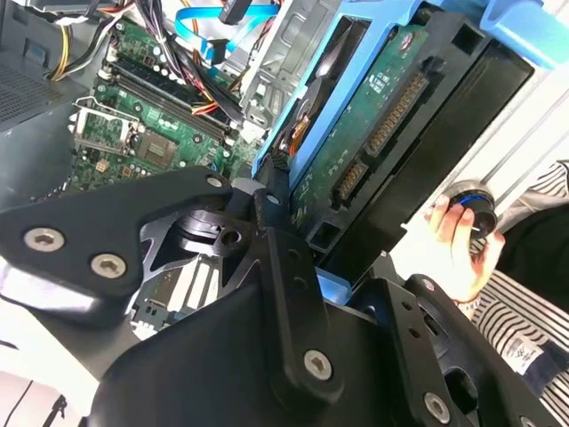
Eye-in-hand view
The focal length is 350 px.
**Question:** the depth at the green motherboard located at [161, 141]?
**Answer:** The depth is 425mm.

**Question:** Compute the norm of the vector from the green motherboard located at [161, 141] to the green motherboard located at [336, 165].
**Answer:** Looks like 359mm.

